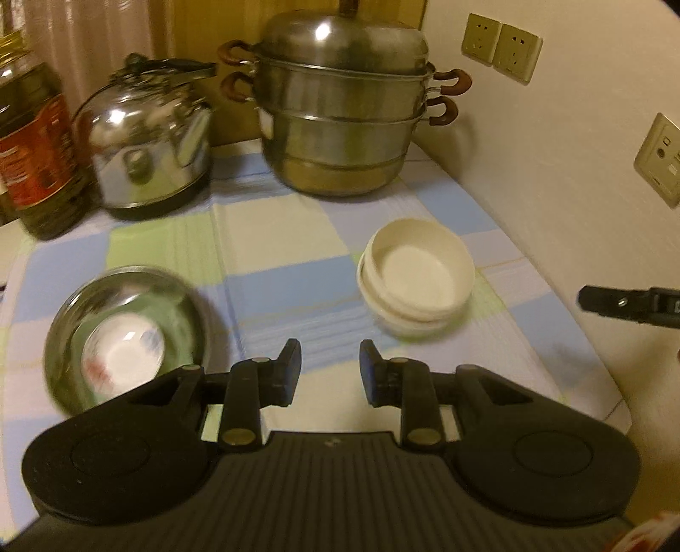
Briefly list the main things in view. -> Kettle, steamer pot, jar, bowls, checked tablecloth, wall outlets, gripper
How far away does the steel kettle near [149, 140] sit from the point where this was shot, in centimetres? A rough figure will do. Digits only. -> 37
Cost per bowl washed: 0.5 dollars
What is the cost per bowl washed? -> 0.5 dollars
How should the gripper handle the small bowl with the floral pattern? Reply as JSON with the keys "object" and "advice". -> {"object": "small patterned bowl", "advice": "Grip it gently by the rim and lift it straight up so it doesn't knock against the dishes around it."}
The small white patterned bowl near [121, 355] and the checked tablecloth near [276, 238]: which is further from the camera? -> checked tablecloth
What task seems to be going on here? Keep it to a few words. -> Sorting or stacking bowls
